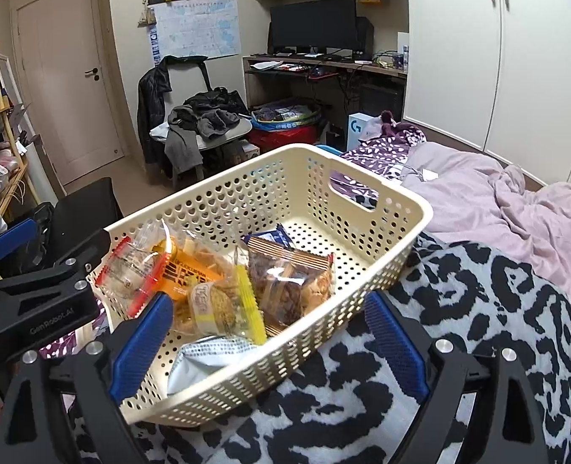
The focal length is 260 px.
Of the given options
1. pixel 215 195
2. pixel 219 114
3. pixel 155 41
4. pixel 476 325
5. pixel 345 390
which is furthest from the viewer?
pixel 155 41

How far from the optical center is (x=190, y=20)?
54.17 inches

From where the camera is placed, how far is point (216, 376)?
114 mm

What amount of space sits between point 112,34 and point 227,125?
4.058ft

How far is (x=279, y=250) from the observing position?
0.686 feet

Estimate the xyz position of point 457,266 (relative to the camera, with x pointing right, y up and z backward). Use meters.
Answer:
(0.169, -0.035, -0.214)

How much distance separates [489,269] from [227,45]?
2258mm

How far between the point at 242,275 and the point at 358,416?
0.125m

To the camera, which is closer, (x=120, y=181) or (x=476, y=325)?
(x=476, y=325)

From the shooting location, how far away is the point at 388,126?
1100mm

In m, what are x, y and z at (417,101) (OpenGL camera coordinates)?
(0.650, 0.617, -1.019)

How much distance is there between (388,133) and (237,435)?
1254mm

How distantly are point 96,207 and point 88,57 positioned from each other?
6.719 ft

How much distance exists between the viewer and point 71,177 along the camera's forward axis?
79.66 inches

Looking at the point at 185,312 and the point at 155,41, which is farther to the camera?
the point at 155,41

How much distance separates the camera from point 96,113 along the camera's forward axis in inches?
73.64

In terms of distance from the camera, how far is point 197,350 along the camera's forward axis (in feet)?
0.522

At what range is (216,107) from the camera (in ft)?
4.153

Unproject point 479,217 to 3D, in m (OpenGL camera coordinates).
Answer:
(0.454, 0.027, -0.481)

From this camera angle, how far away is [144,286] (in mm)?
177

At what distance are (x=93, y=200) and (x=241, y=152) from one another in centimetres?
100.3

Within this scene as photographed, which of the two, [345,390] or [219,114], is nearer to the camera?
[345,390]

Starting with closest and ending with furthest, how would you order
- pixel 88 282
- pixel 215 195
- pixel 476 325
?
pixel 88 282
pixel 476 325
pixel 215 195
